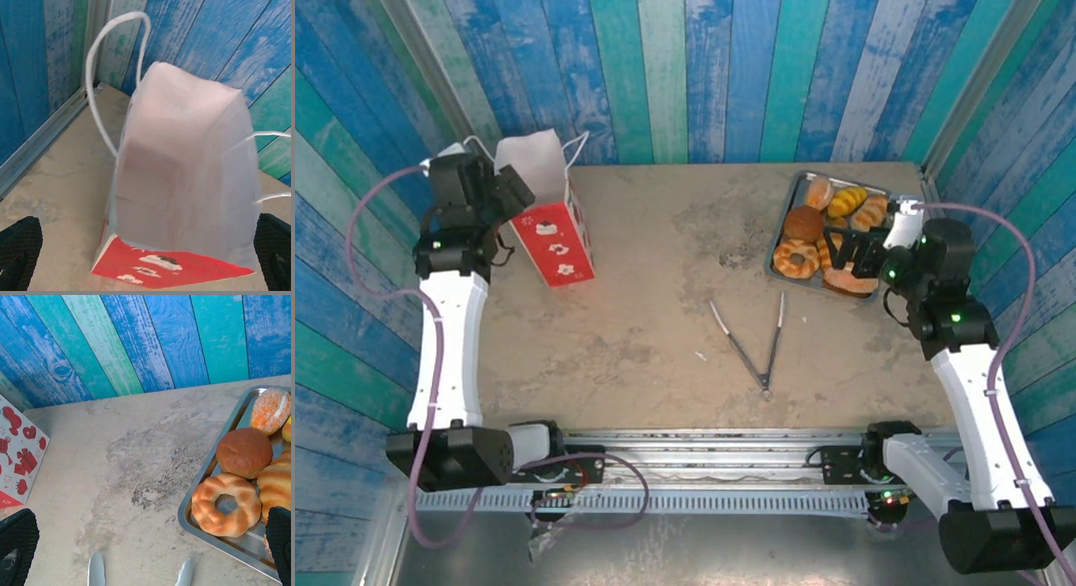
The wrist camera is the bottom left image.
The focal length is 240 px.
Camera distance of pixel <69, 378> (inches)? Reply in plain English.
Maybe 29.2 in.
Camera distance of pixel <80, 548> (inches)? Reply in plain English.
Maybe 17.6 in.
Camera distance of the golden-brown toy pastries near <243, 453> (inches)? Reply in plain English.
Maybe 15.0 in.
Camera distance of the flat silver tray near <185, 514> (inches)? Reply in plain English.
Maybe 15.7 in.
